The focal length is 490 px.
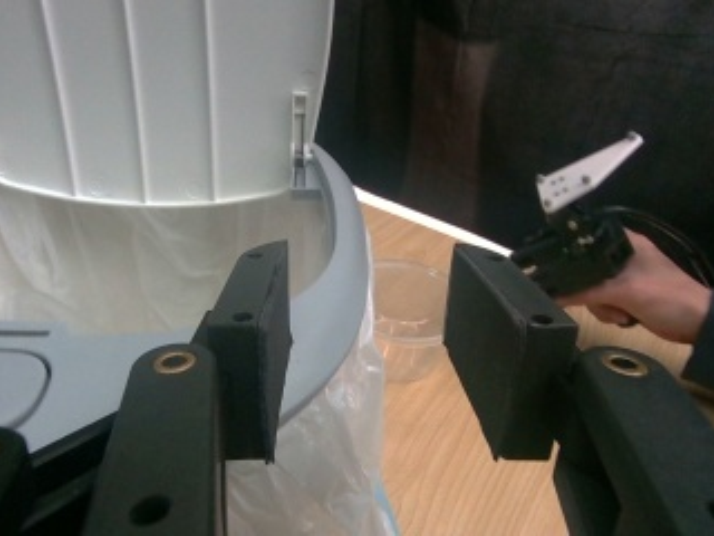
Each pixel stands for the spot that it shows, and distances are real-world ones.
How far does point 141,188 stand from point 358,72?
1479mm

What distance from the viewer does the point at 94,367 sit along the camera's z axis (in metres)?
0.102

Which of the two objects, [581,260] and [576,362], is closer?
[576,362]

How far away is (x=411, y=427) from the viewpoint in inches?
15.93

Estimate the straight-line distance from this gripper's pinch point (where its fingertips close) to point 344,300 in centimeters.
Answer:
2.5

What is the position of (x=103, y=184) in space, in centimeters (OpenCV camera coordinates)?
(-11.9, -3.9, 21.9)

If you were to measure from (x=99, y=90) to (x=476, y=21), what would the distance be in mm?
1294

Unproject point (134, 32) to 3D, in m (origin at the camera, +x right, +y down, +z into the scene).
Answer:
(-0.092, -0.097, 0.193)

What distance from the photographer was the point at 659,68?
3.668 feet

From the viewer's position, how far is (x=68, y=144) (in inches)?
8.24

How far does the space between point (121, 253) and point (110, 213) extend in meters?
0.026

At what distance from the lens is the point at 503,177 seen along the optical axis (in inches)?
55.78

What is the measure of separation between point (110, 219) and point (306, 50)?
0.474ft

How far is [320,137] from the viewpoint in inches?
63.61

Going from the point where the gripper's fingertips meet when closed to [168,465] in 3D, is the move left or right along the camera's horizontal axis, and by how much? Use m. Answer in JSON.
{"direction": "left", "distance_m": 0.023}

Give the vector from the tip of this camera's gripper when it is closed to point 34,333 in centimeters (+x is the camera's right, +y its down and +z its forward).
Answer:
(-8.3, 0.9, 0.1)

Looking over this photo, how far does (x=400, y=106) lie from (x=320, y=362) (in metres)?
1.512

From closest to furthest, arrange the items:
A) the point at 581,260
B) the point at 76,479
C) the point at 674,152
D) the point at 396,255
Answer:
the point at 76,479, the point at 581,260, the point at 396,255, the point at 674,152

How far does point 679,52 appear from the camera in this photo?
1.090 metres

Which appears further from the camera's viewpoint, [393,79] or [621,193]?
[393,79]

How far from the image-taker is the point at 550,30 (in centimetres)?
120.2

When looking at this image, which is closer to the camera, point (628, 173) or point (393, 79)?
point (628, 173)

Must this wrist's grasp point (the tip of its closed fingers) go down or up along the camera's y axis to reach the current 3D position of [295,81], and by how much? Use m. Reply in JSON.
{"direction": "up", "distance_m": 0.088}

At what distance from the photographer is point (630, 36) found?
1126 millimetres

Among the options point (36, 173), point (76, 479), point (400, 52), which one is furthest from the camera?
point (400, 52)

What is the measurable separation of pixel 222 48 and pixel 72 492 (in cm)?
18.6

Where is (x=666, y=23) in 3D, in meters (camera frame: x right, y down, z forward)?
(0.664, -0.527, 1.083)
